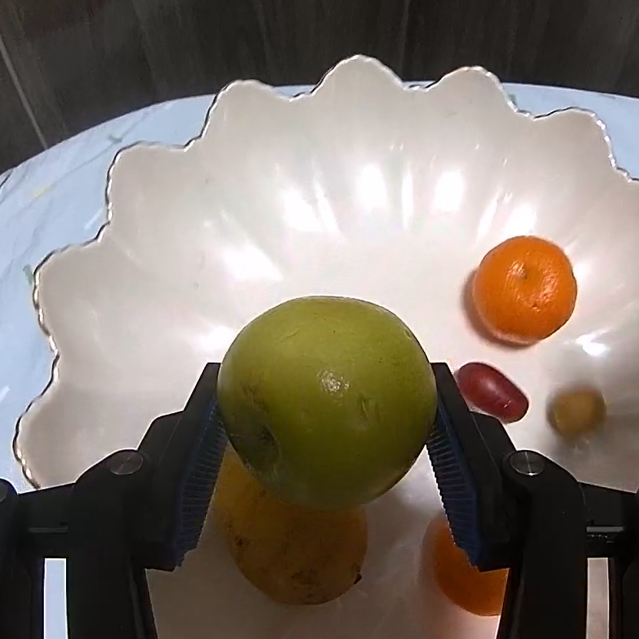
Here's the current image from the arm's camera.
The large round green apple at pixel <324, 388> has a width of 4 cm.
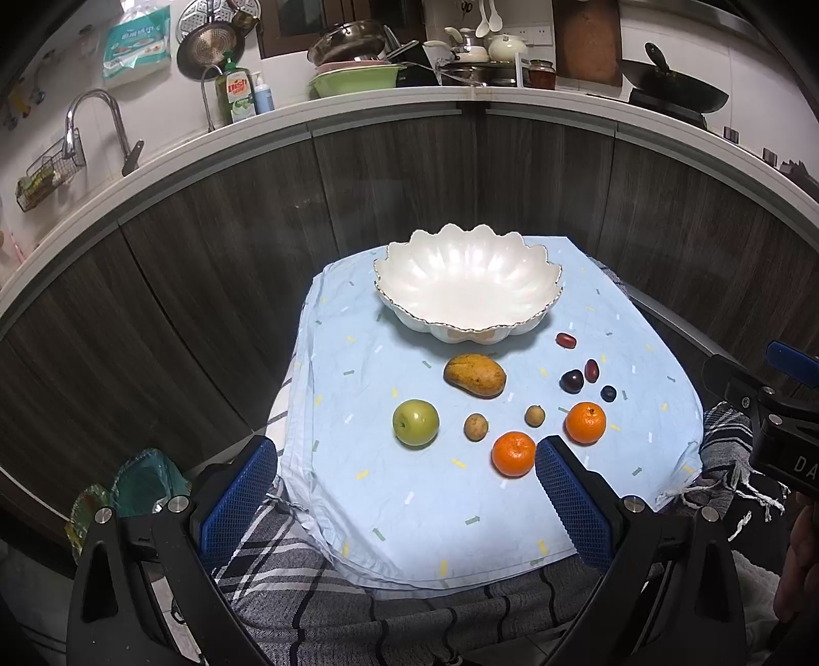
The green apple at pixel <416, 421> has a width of 5 cm.
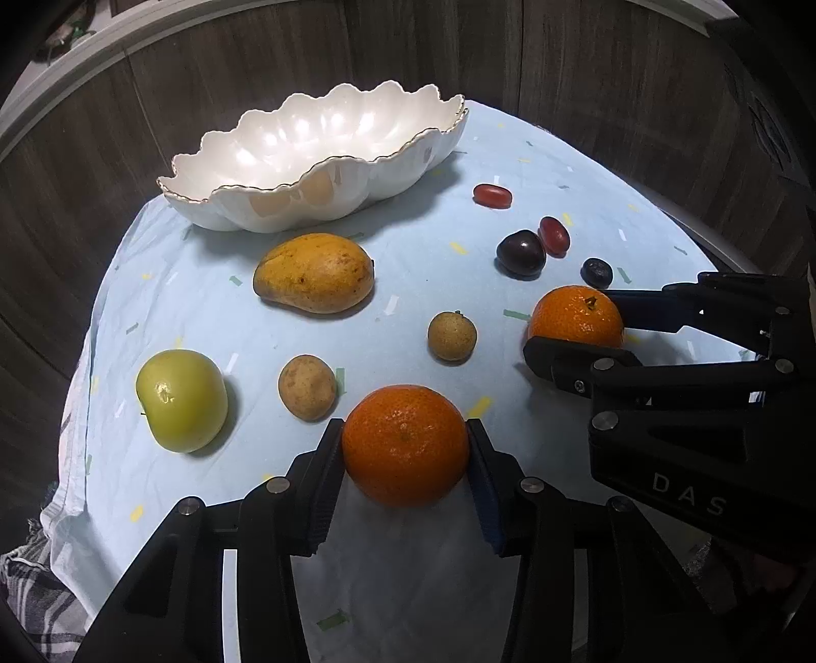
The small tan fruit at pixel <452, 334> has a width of 2 cm.
